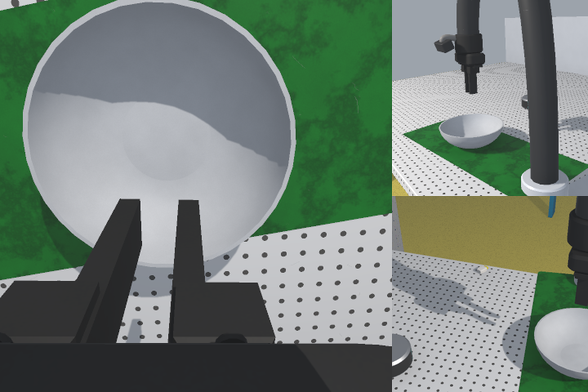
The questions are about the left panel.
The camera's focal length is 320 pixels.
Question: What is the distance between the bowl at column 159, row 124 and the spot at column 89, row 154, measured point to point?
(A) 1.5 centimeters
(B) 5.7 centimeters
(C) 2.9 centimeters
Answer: B

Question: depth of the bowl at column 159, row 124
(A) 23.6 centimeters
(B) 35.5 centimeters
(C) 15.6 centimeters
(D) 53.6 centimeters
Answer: A

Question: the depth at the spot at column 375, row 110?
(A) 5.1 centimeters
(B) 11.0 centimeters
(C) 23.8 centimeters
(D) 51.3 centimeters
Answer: C

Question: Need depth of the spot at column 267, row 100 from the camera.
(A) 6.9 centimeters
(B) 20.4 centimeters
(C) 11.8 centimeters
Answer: B

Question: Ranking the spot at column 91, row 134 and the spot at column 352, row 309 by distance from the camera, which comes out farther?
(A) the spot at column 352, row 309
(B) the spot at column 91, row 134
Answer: A

